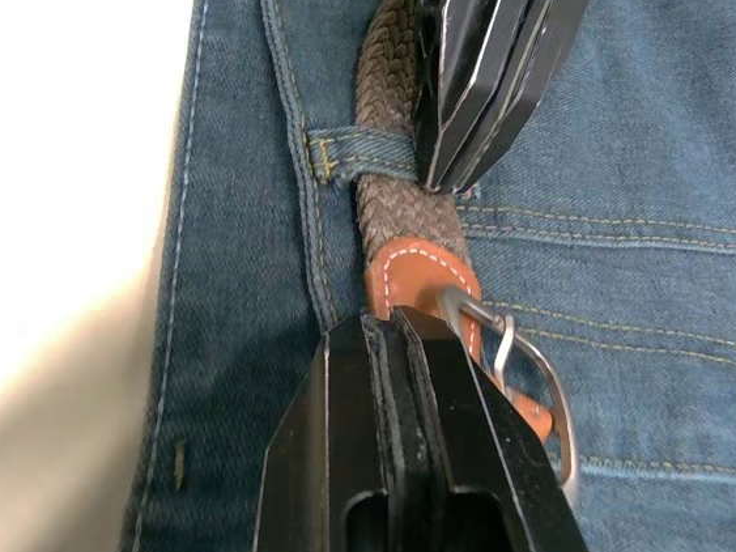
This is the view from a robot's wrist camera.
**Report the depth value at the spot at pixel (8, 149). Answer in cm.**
11.5 centimetres

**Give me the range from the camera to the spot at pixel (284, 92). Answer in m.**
0.126 metres

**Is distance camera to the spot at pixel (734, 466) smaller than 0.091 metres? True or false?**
False

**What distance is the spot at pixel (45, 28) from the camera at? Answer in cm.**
12.6 centimetres

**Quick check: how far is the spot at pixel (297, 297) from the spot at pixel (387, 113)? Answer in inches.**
2.0 inches

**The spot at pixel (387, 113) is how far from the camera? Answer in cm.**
12.7 centimetres

